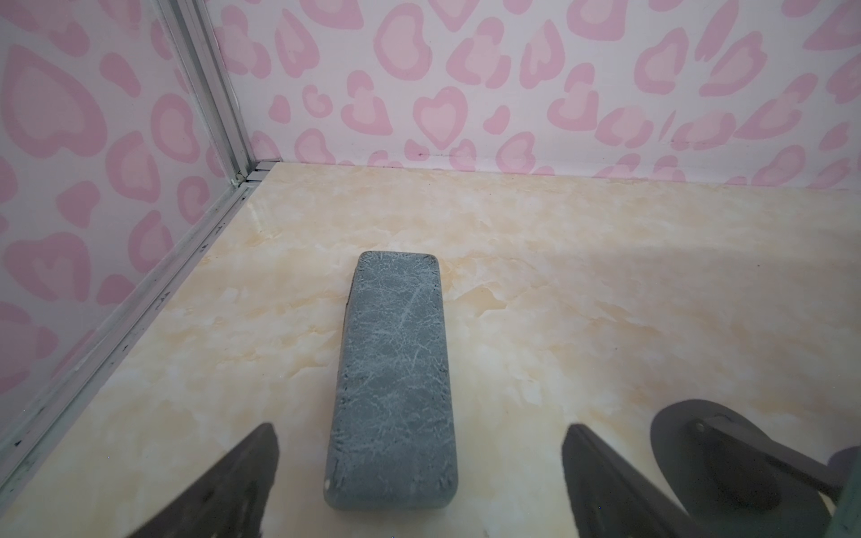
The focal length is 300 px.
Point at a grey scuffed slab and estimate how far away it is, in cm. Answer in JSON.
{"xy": [393, 456], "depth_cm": 15.0}
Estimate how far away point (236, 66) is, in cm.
38.5
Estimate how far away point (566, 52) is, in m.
0.36
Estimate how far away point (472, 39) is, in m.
0.36
